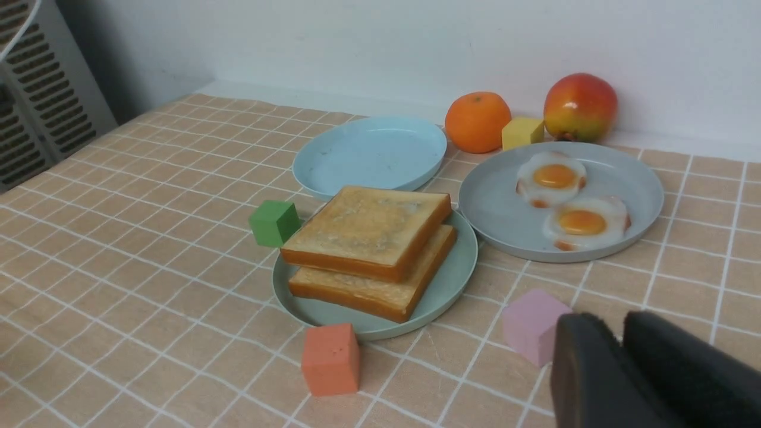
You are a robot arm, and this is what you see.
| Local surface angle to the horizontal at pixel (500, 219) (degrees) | 1 |
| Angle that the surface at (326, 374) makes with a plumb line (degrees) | 2 |
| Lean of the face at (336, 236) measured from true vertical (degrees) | 85 |
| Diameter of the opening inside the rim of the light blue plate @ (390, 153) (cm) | 17 |
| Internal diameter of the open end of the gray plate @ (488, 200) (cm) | 18 |
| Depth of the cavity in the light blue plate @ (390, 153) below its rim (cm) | 2 |
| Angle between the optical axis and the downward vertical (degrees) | 55 |
